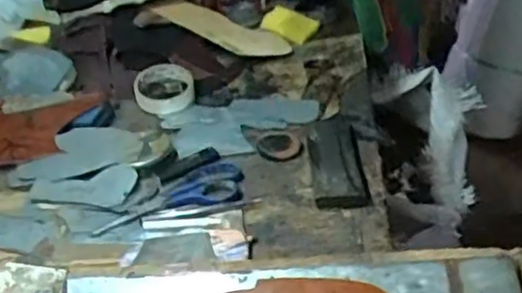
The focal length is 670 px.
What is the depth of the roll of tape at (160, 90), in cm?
96.4
